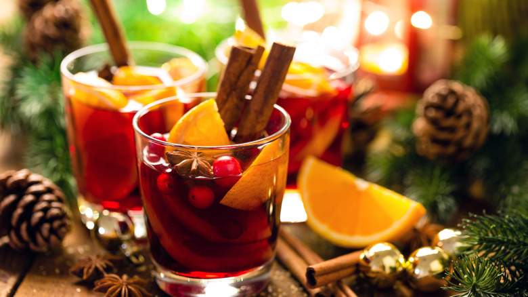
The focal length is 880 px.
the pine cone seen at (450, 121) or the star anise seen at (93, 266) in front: the star anise
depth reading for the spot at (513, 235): 40.2 cm
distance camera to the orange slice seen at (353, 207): 45.9 cm
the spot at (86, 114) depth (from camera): 44.1 cm
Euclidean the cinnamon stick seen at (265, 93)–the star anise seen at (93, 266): 11.7 cm
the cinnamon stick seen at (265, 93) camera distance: 40.9 cm
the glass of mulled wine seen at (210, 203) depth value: 38.3 cm
